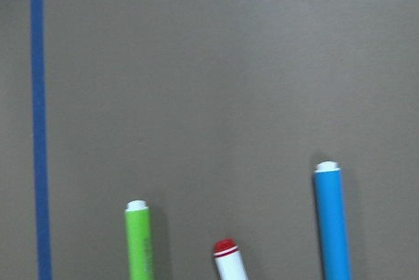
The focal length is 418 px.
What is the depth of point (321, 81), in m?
0.284
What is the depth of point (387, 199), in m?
0.271
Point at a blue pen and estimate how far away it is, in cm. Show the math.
Position in the image: (333, 262)
Endpoints: (321, 258), (349, 256)
Size in the image = √((349 − 321)² + (258 − 256)²) = 28 px
Real size ≈ 1.7 cm
Depth = focal length × real size / size in the image = 418 × 1.7 / 28 = 25.4 cm
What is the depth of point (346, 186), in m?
0.275
